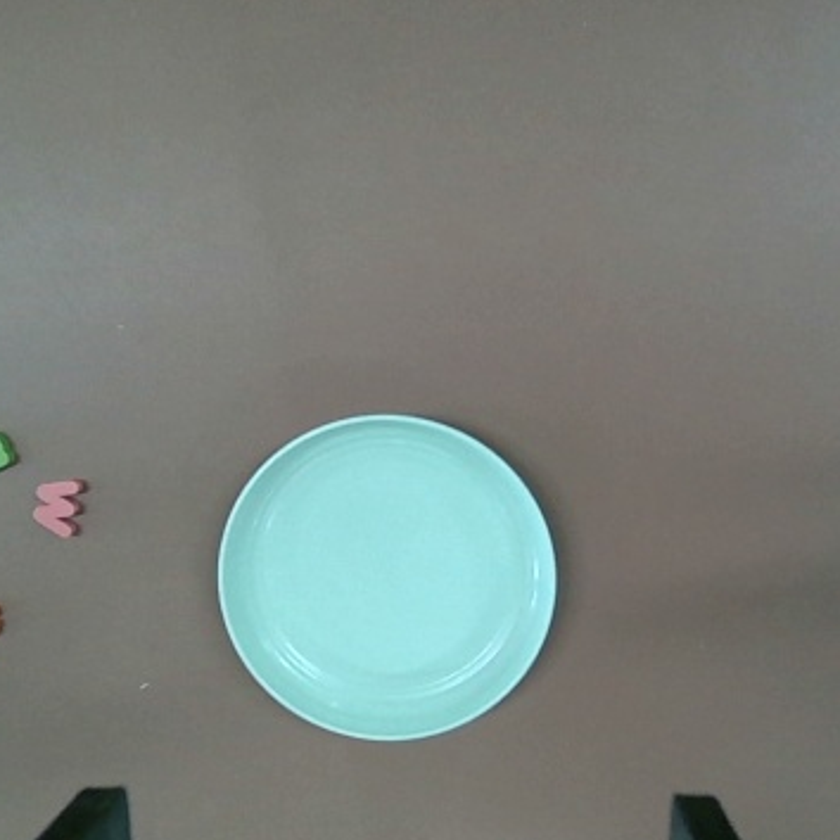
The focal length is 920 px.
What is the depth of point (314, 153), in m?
0.519
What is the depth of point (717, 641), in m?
0.569
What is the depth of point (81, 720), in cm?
58.2
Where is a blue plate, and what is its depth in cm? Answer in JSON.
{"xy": [385, 549], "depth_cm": 55.6}
